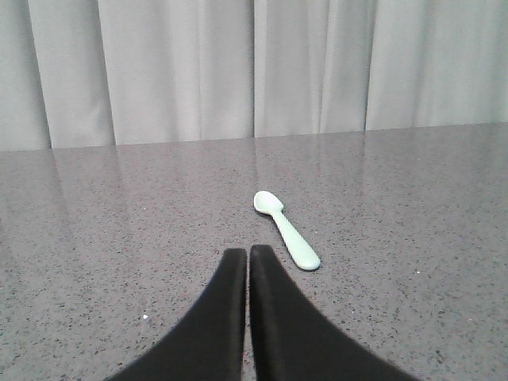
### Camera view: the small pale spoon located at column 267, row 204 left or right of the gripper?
Right!

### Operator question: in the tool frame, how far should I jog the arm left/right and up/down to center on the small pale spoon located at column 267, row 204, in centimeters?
Shift 3.1cm right and 13.1cm down.

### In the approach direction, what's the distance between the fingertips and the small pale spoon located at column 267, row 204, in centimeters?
The small pale spoon located at column 267, row 204: 31.5cm.

